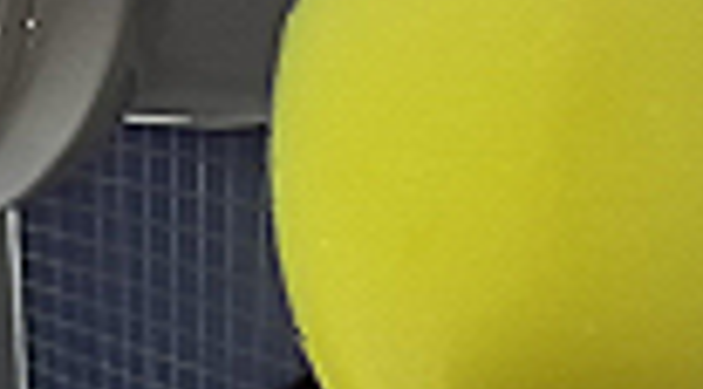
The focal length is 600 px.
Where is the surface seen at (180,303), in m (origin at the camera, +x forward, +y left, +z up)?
(0.886, 0.249, -0.161)

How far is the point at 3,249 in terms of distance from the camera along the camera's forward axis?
104.0 centimetres

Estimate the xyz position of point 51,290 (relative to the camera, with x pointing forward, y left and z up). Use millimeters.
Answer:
(1044, 512, -164)

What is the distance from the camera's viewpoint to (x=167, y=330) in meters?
0.909

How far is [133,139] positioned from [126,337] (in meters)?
0.318

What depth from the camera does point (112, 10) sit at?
30.2cm

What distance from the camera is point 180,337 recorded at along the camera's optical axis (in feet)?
2.942

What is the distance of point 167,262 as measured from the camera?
0.887 m

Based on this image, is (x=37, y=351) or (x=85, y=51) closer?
(x=85, y=51)

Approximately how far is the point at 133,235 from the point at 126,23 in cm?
65.9

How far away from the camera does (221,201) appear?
2.661 ft

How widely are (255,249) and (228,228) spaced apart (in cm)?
5.1

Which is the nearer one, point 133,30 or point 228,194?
point 133,30

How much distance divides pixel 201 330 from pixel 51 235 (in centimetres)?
34.7

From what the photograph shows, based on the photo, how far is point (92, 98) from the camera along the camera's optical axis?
1.075 ft

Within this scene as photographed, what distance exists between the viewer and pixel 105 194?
36.94 inches

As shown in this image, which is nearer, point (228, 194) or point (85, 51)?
point (85, 51)

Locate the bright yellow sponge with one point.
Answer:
[631,180]
